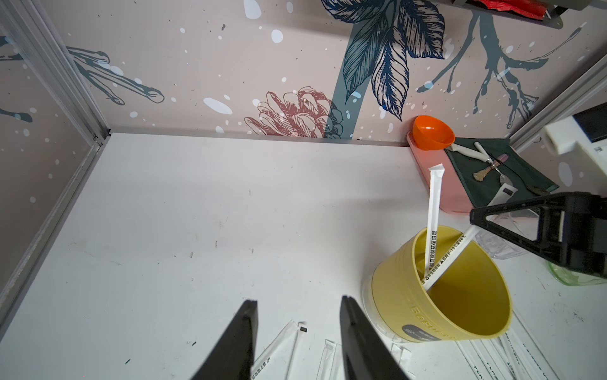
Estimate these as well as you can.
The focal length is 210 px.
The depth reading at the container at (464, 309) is 27.8 cm.
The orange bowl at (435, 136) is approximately 12.1 cm in width.
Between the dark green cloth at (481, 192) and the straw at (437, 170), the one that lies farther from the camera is the dark green cloth.
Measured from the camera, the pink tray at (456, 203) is 52.4 cm away.
